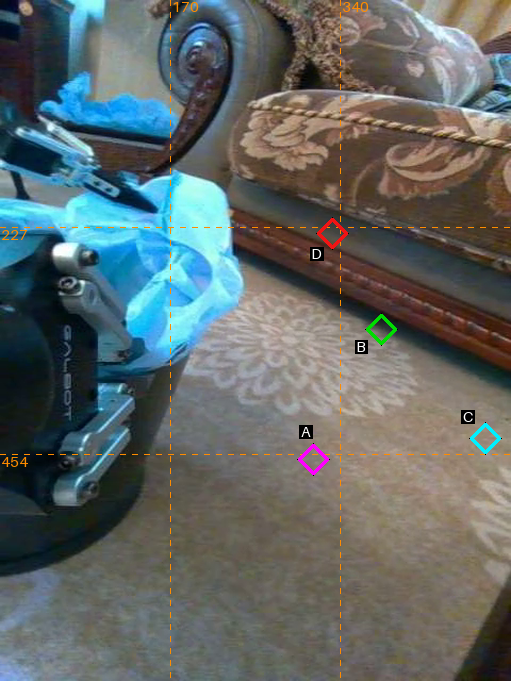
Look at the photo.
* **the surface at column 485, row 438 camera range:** 62.7 cm.
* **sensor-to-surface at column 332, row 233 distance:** 82.5 cm.
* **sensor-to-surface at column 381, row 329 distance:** 88.7 cm.
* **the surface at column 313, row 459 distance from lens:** 51.8 cm.
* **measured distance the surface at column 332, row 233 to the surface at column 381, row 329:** 25.7 cm.
